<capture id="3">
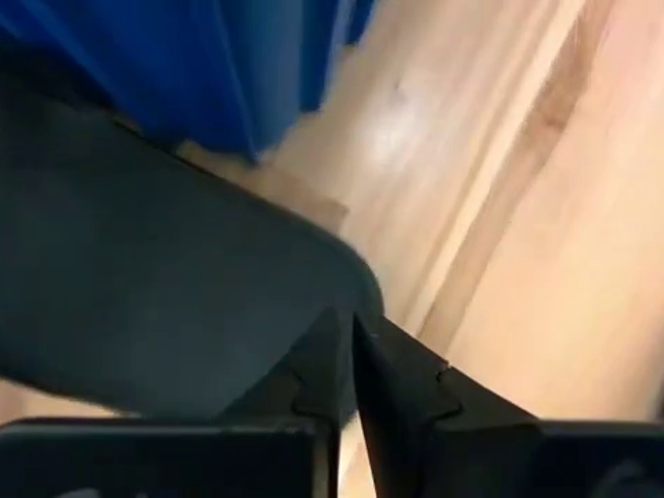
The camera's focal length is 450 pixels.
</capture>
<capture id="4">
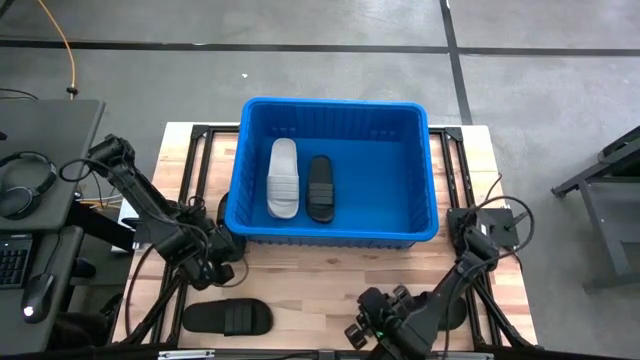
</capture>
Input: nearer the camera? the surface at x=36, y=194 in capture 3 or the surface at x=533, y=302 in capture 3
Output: the surface at x=36, y=194 in capture 3
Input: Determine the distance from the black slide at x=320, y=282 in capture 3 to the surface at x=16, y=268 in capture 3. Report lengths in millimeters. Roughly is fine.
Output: 96mm
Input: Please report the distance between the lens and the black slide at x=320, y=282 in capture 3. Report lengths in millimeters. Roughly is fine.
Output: 153mm
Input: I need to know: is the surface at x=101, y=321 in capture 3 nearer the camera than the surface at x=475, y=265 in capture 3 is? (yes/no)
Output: yes
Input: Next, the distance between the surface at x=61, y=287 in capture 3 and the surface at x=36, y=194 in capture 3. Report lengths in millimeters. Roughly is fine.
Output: 30mm
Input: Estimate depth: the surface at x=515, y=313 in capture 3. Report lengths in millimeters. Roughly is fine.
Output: 181mm
